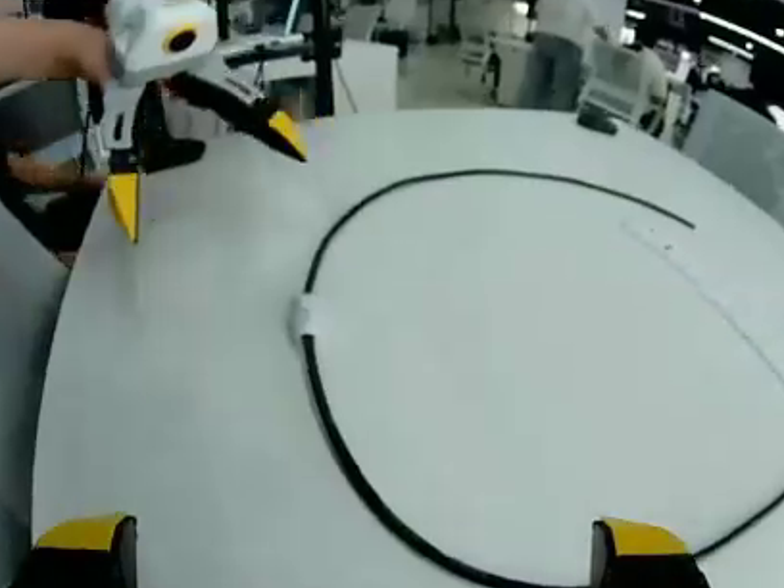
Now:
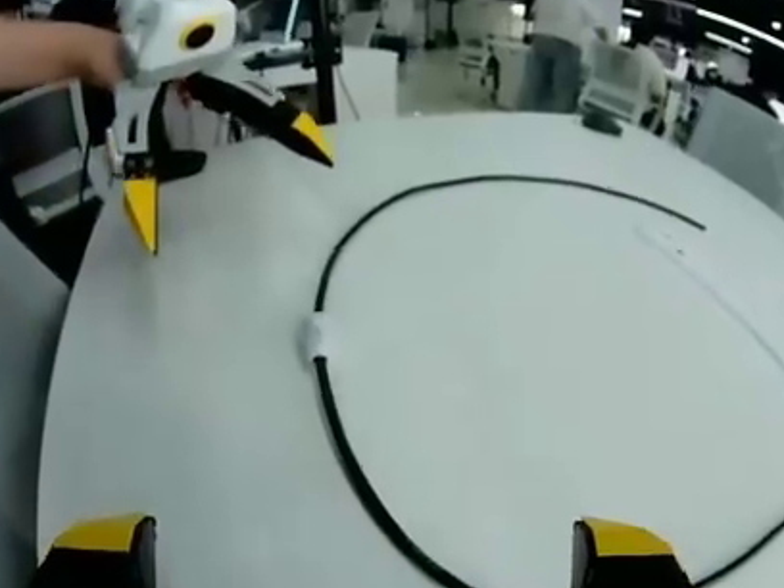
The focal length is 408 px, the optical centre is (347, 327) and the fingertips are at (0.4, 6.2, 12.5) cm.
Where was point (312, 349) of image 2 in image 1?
[301, 328]
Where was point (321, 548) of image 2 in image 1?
[309, 526]
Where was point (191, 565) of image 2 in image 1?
[178, 547]
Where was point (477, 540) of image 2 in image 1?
[466, 518]
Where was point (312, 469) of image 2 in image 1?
[299, 449]
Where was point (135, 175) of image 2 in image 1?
[120, 170]
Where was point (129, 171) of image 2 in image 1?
[114, 167]
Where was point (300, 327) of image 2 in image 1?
[289, 307]
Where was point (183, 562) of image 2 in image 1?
[166, 553]
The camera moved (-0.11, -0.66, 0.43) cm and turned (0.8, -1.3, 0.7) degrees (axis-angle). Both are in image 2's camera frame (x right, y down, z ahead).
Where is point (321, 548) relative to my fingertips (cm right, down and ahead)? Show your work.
In image 1: (309, 526)
Lens distortion: too large to triangulate
Depth by eye ≈ 16.3 cm
Right of the camera ≈ -1.2 cm
Down from the camera ≈ 9.9 cm
Offset = (right, down, depth) − fingertips = (-1.2, 9.9, 16.3) − (0.4, 6.2, 12.5) = (-1.6, 3.7, 3.8) cm
Is that point where the fingertips would close? no
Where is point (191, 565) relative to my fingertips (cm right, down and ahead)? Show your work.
In image 1: (178, 547)
Lens distortion: too large to triangulate
Depth by eye ≈ 15.4 cm
Right of the camera ≈ -7.2 cm
Down from the camera ≈ 11.0 cm
Offset = (right, down, depth) − fingertips = (-7.2, 11.0, 15.4) − (0.4, 6.2, 12.5) = (-7.6, 4.8, 2.9) cm
Is that point where the fingertips would close? no
